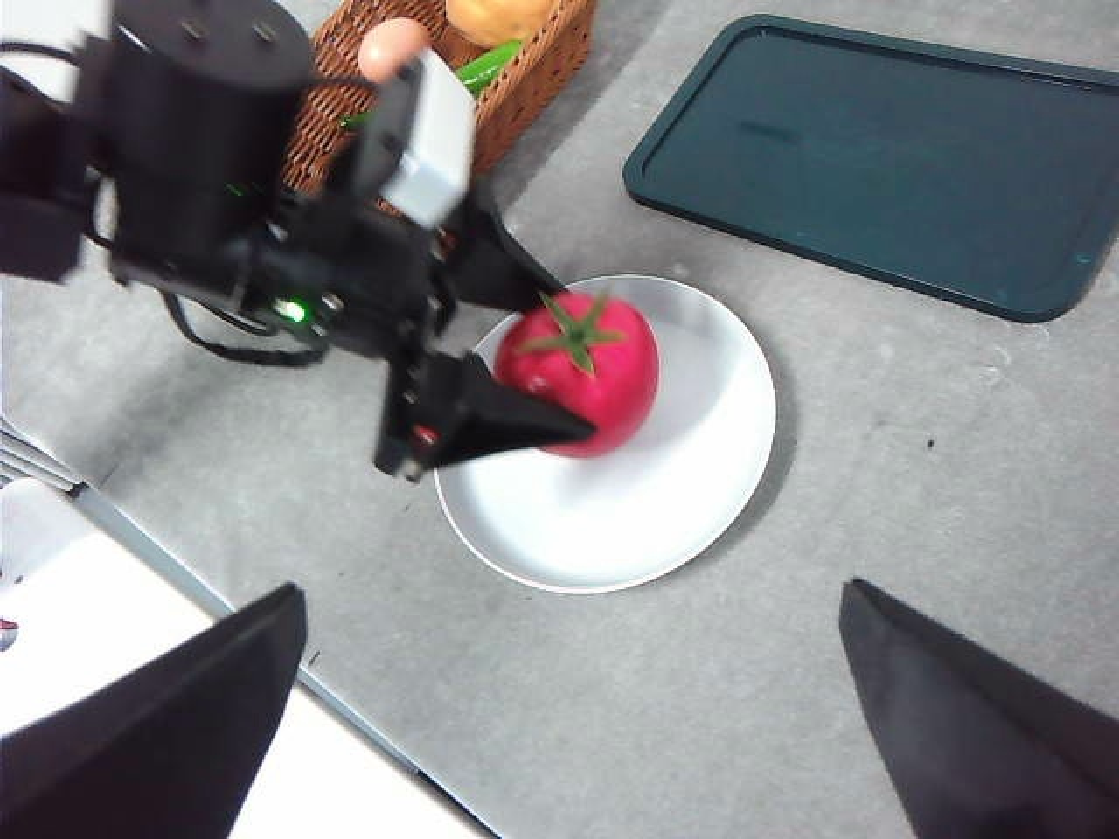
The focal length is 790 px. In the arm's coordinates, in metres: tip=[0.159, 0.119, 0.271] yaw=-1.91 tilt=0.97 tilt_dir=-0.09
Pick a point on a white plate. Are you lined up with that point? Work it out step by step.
White plate: pixel (607, 523)
Where the gripper would land, going straight down: (778, 799)
Error right in the picture ≈ -0.068 m
Error up in the picture ≈ 0.127 m
Picture right, in the arm's axes = (cos(yaw), sin(yaw)) = (cos(-1.91), sin(-1.91)) = (-0.333, -0.943)
Picture up, in the arm's axes = (-sin(yaw), cos(yaw)) = (0.943, -0.333)
Move = error right * picture right + error up * picture up = -0.068 * (-0.333, -0.943) + 0.127 * (0.943, -0.333) = (0.142, 0.022) m
Goal = tip + move = (0.159, 0.119) + (0.142, 0.022) = (0.301, 0.141) m
Distance to move = sqrt(0.142^2 + 0.022^2) = 0.144 m
Lined up (within 0.02 m)? 0.144 >= 0.02, so no
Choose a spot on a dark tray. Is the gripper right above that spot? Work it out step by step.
Dark tray: pixel (950, 173)
Where the gripper would land, going straight down: (778, 799)
Error right in the picture ≈ 0.132 m
Error up in the picture ≈ 0.304 m
Picture right, in the arm's axes = (cos(yaw), sin(yaw)) = (cos(-1.91), sin(-1.91)) = (-0.333, -0.943)
Picture up, in the arm's axes = (-sin(yaw), cos(yaw)) = (0.943, -0.333)
Move = error right * picture right + error up * picture up = 0.132 * (-0.333, -0.943) + 0.304 * (0.943, -0.333) = (0.243, -0.226) m
Goal = tip + move = (0.159, 0.119) + (0.243, -0.226) = (0.402, -0.107) m
Distance to move = sqrt(0.243^2 + (-0.226)^2) = 0.332 m
Lined up (within 0.02 m)? 0.332 >= 0.02, so no
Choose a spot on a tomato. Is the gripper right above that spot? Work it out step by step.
Tomato: pixel (581, 353)
Where the gripper would land, going straight down: (778, 799)
Error right in the picture ≈ -0.052 m
Error up in the picture ≈ 0.167 m
Picture right, in the arm's axes = (cos(yaw), sin(yaw)) = (cos(-1.91), sin(-1.91)) = (-0.333, -0.943)
Picture up, in the arm's axes = (-sin(yaw), cos(yaw)) = (0.943, -0.333)
Move = error right * picture right + error up * picture up = -0.052 * (-0.333, -0.943) + 0.167 * (0.943, -0.333) = (0.175, -0.007) m
Goal = tip + move = (0.159, 0.119) + (0.175, -0.007) = (0.334, 0.112) m
Distance to move = sqrt(0.175^2 + (-0.007)^2) = 0.175 m
Lined up (within 0.02 m)? 0.175 >= 0.02, so no
